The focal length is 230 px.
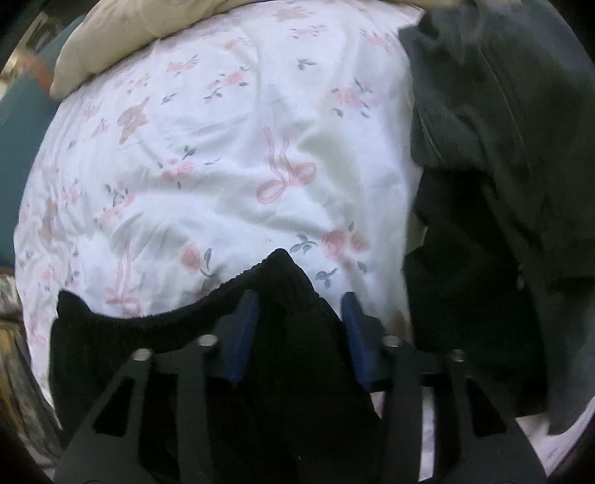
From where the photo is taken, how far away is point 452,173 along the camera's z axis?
10.6 centimetres

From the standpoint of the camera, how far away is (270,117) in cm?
16.3

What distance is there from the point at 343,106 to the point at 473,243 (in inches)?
5.15

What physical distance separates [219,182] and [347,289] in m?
0.116

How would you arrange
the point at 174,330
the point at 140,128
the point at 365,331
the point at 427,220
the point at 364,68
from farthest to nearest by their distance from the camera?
the point at 140,128 > the point at 364,68 > the point at 174,330 > the point at 427,220 > the point at 365,331

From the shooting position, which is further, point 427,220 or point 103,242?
point 103,242

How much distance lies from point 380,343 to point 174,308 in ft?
0.458

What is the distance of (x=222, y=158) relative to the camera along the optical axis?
0.530 ft

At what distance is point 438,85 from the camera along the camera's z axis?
0.106 meters

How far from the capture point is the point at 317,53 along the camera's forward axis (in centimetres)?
16.8

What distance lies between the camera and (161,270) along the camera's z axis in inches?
5.97

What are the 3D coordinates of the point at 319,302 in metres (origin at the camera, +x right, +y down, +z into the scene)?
(0.013, 0.036, 0.128)

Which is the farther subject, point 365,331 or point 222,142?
point 222,142

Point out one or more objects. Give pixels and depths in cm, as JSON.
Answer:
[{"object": "gathered waistband", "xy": [185, 309], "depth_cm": 13.9}]

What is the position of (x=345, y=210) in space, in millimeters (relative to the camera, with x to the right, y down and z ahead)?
(30, -18, 141)

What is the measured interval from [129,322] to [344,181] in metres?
0.200

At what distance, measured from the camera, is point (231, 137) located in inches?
6.47

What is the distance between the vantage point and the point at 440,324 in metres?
0.088
